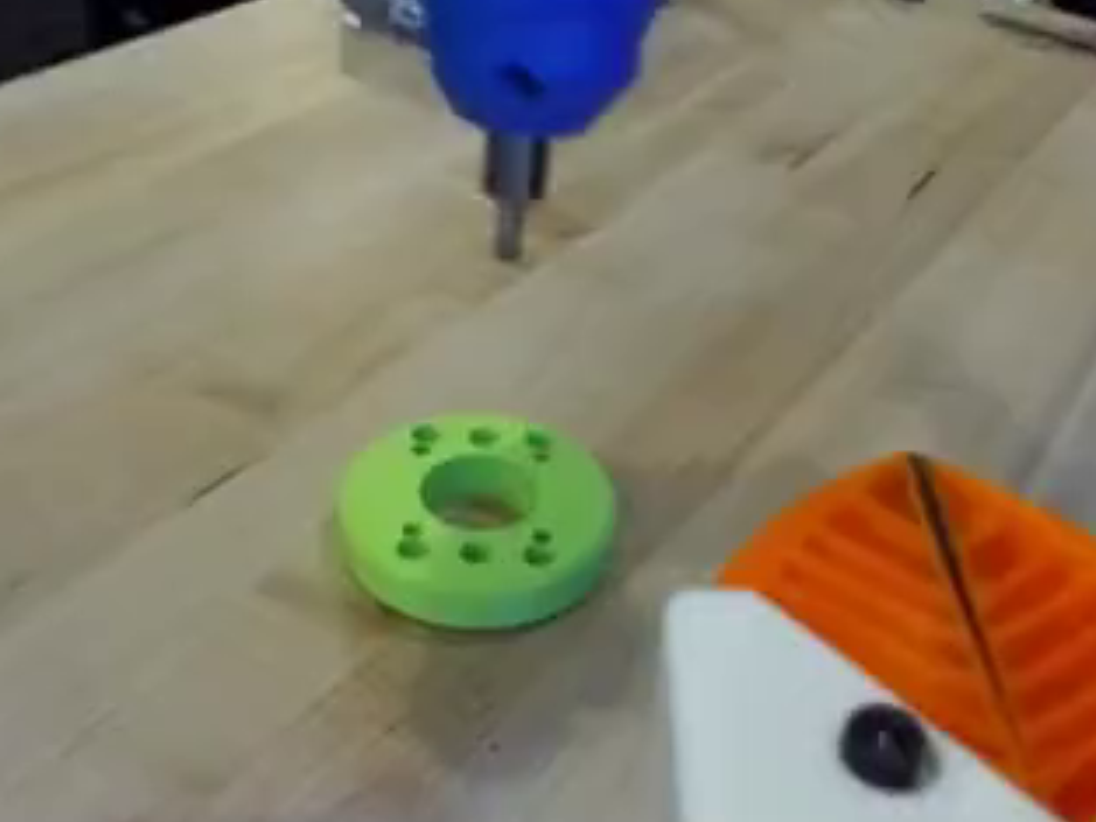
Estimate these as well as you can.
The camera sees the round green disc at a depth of 0.429 m.
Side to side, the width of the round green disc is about 0.085 m.
